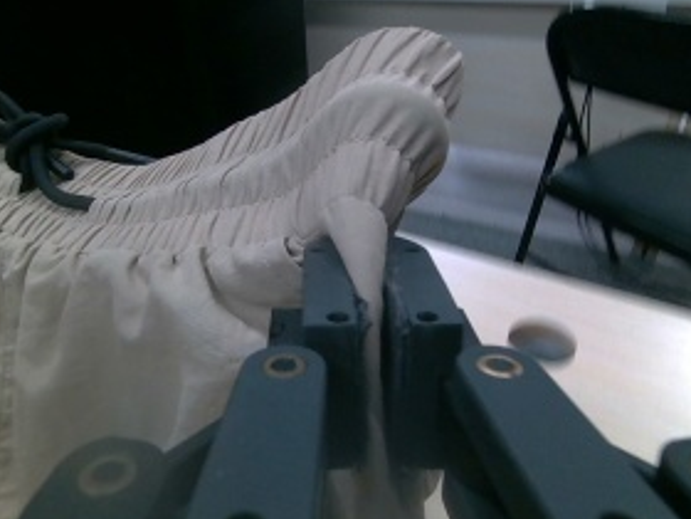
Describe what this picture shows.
A dark robotic gripper grips a beige garment with an elastic waistband and a dark drawstring over a light-coloured table, with a black chair in the background.

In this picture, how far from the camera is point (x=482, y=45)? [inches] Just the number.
66.0

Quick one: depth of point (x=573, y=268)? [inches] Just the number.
60.0

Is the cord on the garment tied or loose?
The cord is tied in a knot.

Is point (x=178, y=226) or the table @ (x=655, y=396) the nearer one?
point (x=178, y=226)

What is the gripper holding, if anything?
The gripper is pinching a piece of beige fabric below a gathered elastic waistband.

